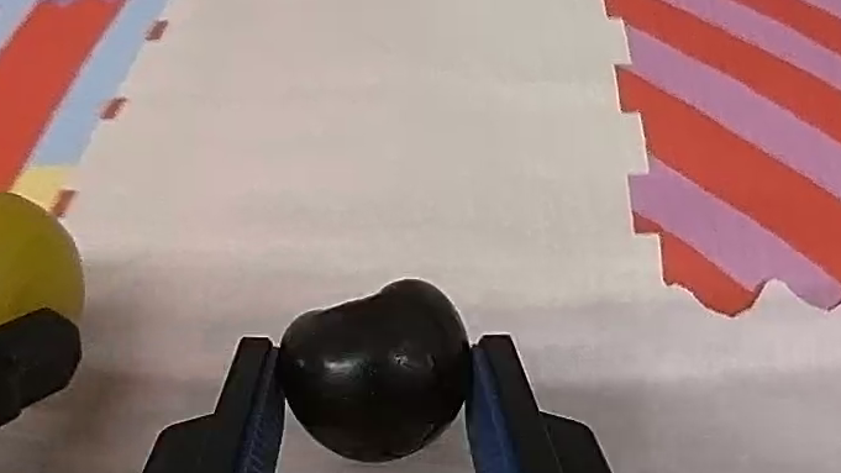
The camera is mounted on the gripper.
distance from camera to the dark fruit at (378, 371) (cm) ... 10.2
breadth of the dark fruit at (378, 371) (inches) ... 1.1
